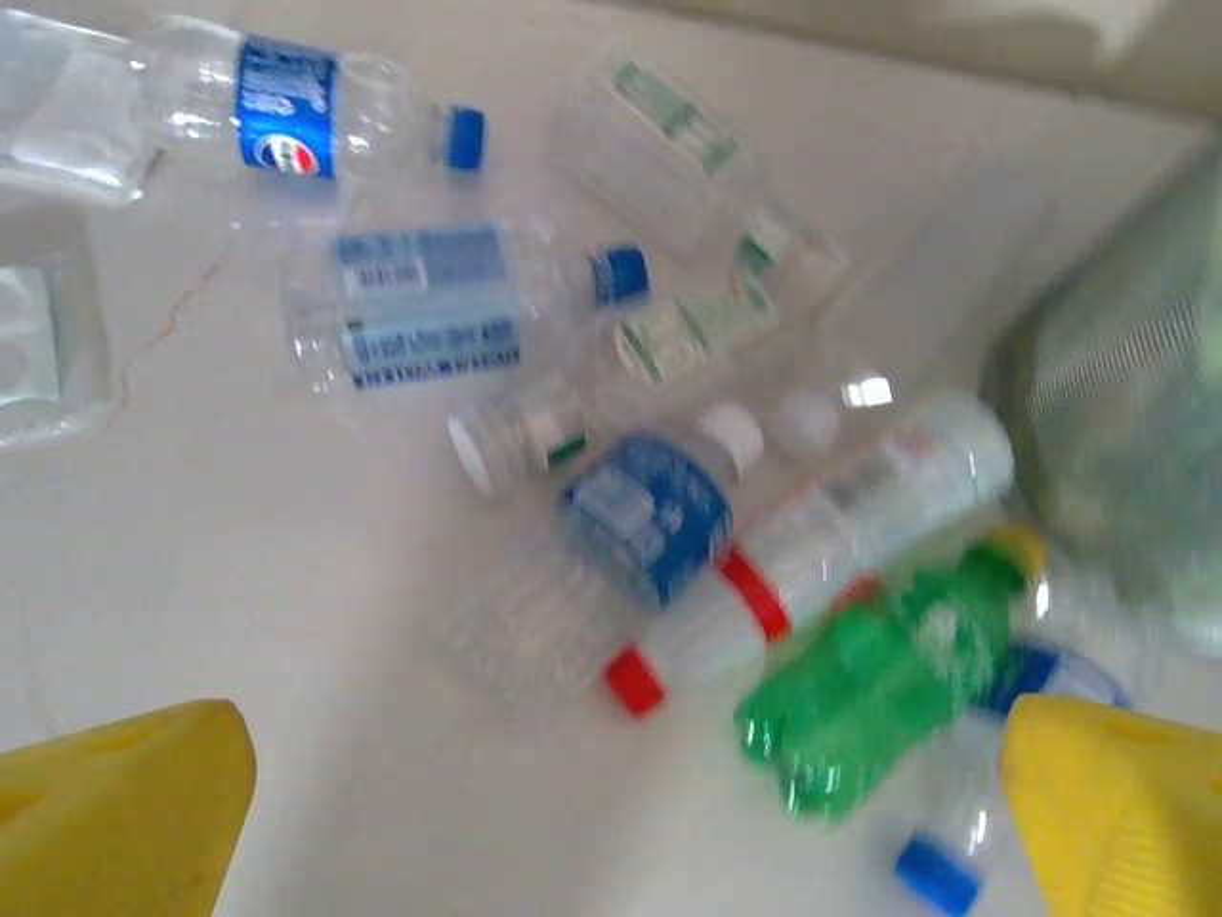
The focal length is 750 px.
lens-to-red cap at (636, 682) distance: 30.0 cm
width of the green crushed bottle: 5.6 cm
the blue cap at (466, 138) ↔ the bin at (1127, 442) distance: 33.4 cm
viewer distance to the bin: 31.2 cm
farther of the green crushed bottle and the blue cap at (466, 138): The blue cap
